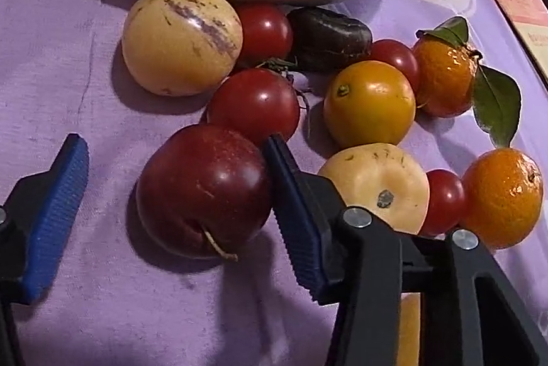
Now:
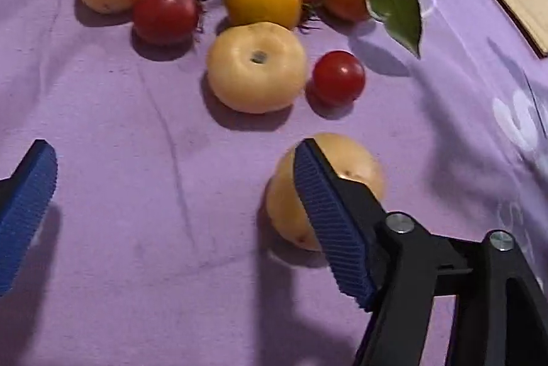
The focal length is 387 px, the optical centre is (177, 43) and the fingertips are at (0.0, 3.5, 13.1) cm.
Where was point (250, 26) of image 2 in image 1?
[372, 150]
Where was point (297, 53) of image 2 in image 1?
[421, 192]
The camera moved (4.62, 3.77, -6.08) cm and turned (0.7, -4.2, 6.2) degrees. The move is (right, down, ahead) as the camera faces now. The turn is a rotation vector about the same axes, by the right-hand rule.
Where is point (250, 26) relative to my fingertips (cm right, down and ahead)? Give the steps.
Match in image 1: (372, 150)
Lens distortion: too large to triangulate
Depth by eye ~ 17.3 cm
Right of the camera = (x - centre x) * depth / focal length = (250 - 177) * 17.3 / 387 = 3.3 cm
Down from the camera = (y - centre y) * depth / focal length = (26 - 43) * 17.3 / 387 = -0.8 cm
From the fingertips = (right, down, depth) - fingertips = (3.3, -0.8, 17.3) - (0.0, 3.5, 13.1) = (3.3, -4.3, 4.2) cm
Would closing now pinch that exact spot? no
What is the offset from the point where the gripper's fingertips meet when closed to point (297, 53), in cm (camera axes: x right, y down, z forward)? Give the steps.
Match in image 1: (421, 192)
Lens distortion: too large to triangulate
Depth by eye ~ 16.2 cm
Right of the camera ~ 5.2 cm
Down from the camera ~ 0.4 cm
From the fingertips = (right, down, depth) - fingertips = (5.2, 0.4, 16.2) - (0.0, 3.5, 13.1) = (5.2, -3.1, 3.1) cm
Would closing now pinch that exact spot? no
